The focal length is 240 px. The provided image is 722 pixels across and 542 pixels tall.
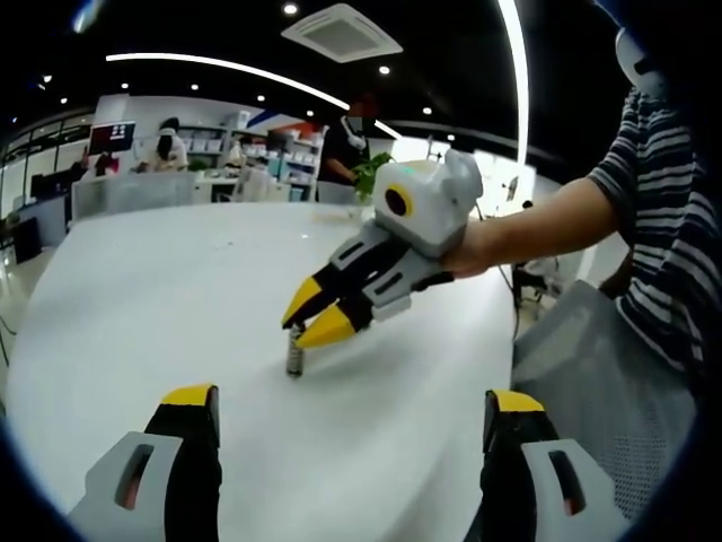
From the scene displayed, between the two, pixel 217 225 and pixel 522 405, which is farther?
pixel 217 225

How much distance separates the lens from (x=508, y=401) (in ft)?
0.27

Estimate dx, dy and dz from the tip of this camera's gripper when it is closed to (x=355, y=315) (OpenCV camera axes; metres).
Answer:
(-0.005, -0.032, 0.065)

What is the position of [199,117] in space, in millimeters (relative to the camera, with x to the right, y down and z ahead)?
(-3175, -3262, 3174)

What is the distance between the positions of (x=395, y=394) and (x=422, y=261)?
5.14 inches

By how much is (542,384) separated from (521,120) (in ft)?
11.56

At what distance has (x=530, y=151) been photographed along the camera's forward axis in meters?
3.10

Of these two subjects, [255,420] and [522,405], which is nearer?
[522,405]

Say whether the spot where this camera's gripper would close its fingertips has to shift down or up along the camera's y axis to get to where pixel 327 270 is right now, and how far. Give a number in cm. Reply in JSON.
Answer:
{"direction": "up", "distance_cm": 6.7}

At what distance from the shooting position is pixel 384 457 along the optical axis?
0.483 ft

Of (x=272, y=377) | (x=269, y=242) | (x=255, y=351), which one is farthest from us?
(x=269, y=242)

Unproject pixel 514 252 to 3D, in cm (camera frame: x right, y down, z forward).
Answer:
(16.7, -3.0, 21.3)

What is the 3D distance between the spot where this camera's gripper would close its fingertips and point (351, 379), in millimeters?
115

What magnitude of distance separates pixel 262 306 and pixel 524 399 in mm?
305

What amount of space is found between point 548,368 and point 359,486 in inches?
12.08

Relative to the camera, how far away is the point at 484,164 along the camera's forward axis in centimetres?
411.8

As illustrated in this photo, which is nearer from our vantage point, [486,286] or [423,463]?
[423,463]

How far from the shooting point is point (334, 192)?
4.868 feet

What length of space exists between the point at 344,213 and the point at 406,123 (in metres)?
4.54

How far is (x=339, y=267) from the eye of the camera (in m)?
0.21

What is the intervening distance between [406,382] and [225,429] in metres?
0.18

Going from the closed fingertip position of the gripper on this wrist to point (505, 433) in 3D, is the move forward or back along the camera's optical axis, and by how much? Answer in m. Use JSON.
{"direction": "back", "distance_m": 0.056}

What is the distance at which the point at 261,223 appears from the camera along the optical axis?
74.5cm

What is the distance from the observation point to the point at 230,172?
2909 mm

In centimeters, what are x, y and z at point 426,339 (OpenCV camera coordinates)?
(9.7, 8.2, 31.6)

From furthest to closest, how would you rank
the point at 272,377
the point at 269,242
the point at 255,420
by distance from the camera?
the point at 269,242
the point at 272,377
the point at 255,420

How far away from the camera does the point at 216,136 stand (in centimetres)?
364.1
